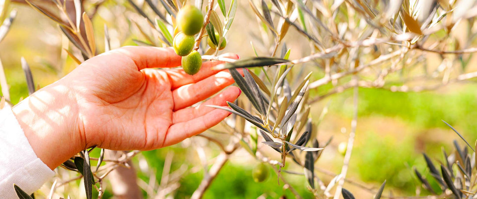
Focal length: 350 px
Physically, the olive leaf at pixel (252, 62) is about 5 cm in length.
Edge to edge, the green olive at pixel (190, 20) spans 2 cm.
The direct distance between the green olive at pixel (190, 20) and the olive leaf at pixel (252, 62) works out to 6 cm.
